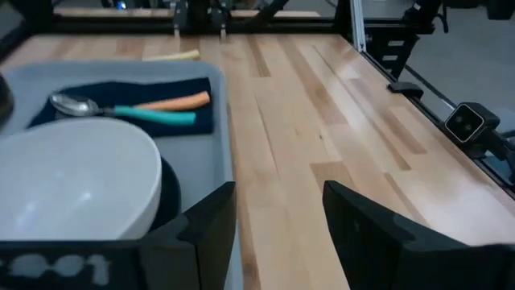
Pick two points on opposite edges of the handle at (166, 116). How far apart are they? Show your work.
True size ≈ 11.4 cm
Edges: (114, 112), (195, 119)
Apparent size = √((195 - 114)² + (119 - 112)²) = 81 px
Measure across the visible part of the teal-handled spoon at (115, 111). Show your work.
True size ≈ 20.0 cm
Edges: (51, 102), (193, 122)
Apparent size = √((193 - 51)² + (122 - 102)²) = 143 px
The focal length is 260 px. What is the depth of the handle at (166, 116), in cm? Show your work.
Depth = focal length × true size / apparent size = 260 × 11.4 / 81 = 36.6 cm
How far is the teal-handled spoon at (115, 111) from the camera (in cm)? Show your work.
Depth = focal length × true size / apparent size = 260 × 20.0 / 143 = 36.4 cm
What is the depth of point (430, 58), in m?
2.852
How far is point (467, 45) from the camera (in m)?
3.220
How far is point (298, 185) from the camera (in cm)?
30.8
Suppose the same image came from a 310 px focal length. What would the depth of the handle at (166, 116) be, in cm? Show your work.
Depth = focal length × true size / apparent size = 310 × 11.4 / 81 = 43.6 cm
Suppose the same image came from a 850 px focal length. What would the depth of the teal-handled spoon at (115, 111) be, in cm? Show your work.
Depth = focal length × true size / apparent size = 850 × 20.0 / 143 = 118.9 cm
